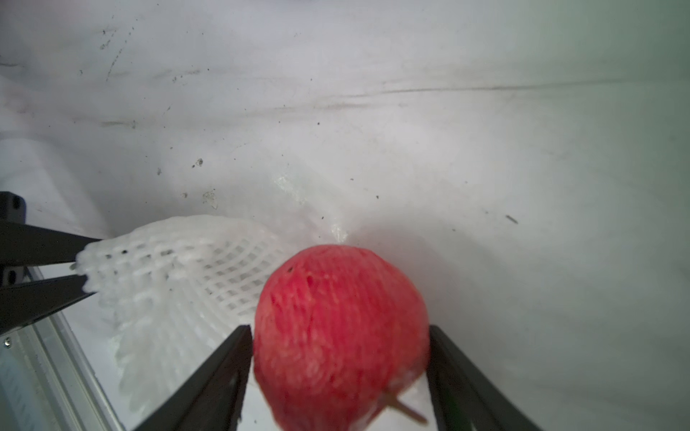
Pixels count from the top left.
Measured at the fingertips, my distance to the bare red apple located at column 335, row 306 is 33 millimetres.
